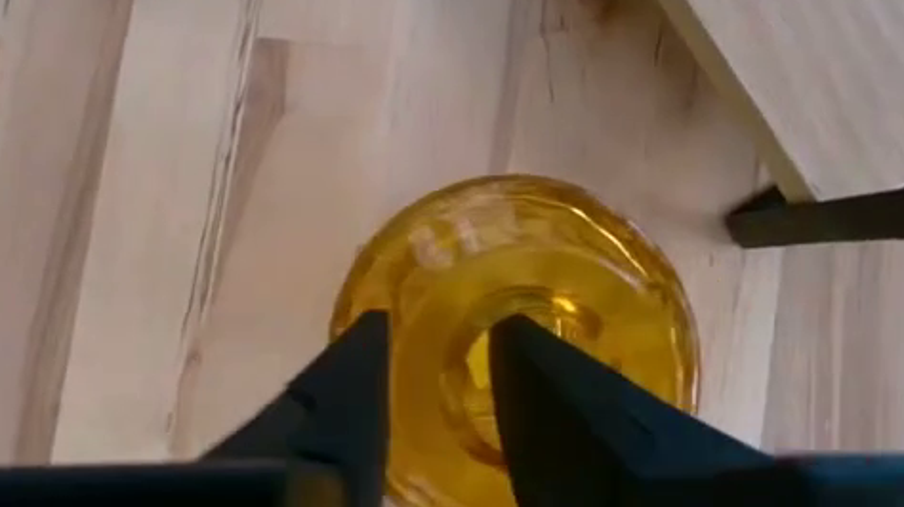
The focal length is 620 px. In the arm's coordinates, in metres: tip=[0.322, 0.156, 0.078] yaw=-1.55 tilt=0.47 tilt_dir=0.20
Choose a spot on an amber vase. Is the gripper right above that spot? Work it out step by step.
Amber vase: at (546, 248)
Going straight down, the gripper lands at: (449, 334)
Error right in the image ~ 0.016 m
Error up in the image ~ 0.015 m
Image right, in the arm's axes = (cos(yaw), sin(yaw)) = (cos(-1.55), sin(-1.55)) = (0.021, -1.000)
Image up, in the arm's axes = (-sin(yaw), cos(yaw)) = (1.000, 0.021)
Move = error right * image right + error up * image up = 0.016 * (0.021, -1.000) + 0.015 * (1.000, 0.021) = (0.015, -0.016) m
Target = tip + move = (0.322, 0.156) + (0.015, -0.016) = (0.337, 0.140) m
Length of the move = sqrt(0.015**2 + (-0.016)**2) = 0.022 m
Lined up (within 0.02 m)? 0.022 >= 0.02, so no
